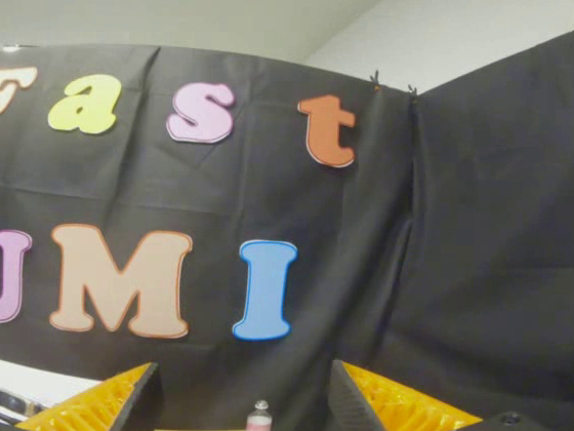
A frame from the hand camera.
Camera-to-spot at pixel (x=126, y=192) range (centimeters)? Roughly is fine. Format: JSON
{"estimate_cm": 78}
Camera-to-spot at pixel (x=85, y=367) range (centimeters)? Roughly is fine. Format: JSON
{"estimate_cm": 63}
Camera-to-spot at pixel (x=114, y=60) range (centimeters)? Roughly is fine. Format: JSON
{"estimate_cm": 84}
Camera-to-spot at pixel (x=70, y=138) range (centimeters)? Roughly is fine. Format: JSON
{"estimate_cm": 74}
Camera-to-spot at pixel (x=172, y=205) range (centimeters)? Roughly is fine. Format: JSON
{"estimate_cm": 81}
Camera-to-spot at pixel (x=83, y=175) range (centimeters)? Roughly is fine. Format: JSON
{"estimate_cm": 74}
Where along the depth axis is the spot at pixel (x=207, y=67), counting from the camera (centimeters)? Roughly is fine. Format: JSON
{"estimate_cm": 97}
